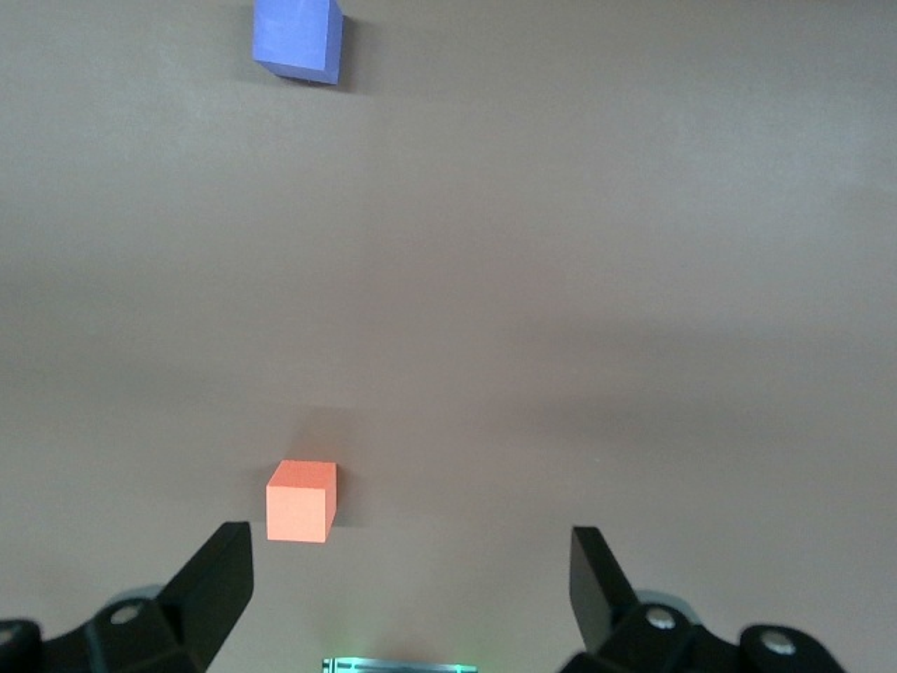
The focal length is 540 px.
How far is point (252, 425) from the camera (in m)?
0.590
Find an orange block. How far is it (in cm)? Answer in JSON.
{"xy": [300, 494], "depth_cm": 55.0}
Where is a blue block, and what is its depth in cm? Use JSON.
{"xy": [297, 41], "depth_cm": 44.0}
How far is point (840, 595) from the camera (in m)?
0.668
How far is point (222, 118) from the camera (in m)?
0.509
